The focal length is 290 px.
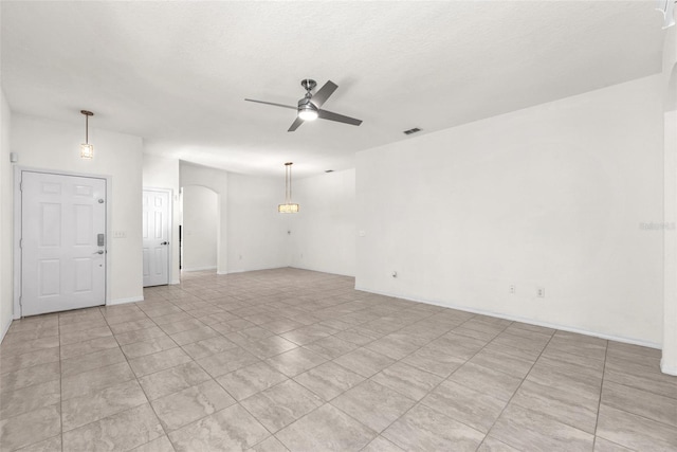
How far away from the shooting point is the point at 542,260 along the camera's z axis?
3.84 m

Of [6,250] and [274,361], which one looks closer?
[274,361]

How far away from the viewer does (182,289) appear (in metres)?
6.20

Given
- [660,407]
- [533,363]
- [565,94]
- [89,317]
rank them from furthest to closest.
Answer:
[89,317] → [565,94] → [533,363] → [660,407]

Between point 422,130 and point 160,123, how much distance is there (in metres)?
4.13

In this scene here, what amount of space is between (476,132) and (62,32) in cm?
481

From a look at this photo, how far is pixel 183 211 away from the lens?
9133 mm

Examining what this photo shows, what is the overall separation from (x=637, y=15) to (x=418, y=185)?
3.18 m

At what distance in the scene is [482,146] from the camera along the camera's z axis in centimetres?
439

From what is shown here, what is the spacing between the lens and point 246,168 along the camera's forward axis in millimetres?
7777

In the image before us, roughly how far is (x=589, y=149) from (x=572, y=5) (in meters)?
1.99

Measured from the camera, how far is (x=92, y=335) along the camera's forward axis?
358cm

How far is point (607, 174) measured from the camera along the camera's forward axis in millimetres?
3404

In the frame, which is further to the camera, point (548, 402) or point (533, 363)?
point (533, 363)

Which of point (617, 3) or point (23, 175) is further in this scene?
point (23, 175)

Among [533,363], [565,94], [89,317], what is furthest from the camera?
[89,317]

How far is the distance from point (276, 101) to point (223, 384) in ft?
10.3

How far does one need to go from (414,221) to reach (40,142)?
5.93 m

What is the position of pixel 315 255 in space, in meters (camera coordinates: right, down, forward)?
(-0.70, 0.91, 8.95)

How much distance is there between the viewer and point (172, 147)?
228 inches

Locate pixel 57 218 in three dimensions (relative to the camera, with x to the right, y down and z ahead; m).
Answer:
(-4.28, -0.11, 4.46)

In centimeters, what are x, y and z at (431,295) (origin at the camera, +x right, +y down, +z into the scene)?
(158, 119, 498)

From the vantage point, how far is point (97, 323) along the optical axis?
401cm
